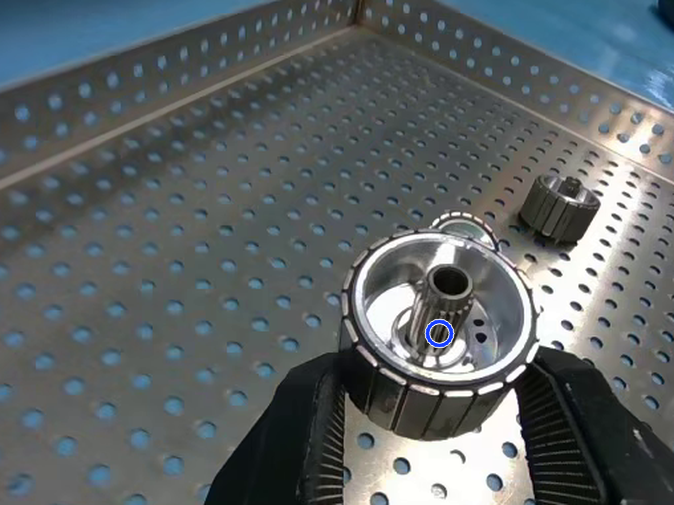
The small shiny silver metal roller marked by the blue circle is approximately 38 millimeters in width.
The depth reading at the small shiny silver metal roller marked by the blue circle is 92 millimeters.
